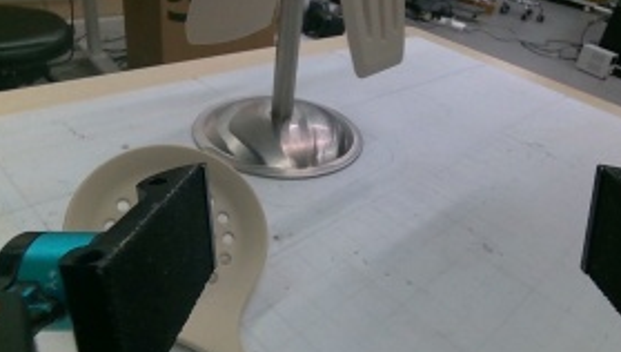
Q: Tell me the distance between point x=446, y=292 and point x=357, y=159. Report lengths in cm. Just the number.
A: 15.6
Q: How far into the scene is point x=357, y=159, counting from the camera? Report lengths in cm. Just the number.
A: 41.4
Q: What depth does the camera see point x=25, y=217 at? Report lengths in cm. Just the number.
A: 31.0
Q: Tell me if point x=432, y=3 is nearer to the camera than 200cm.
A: No.
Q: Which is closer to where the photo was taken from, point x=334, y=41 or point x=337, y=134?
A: point x=337, y=134
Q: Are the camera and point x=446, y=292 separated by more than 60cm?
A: No.
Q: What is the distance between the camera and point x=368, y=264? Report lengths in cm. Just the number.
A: 30.6
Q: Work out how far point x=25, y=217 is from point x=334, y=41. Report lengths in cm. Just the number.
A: 47.4
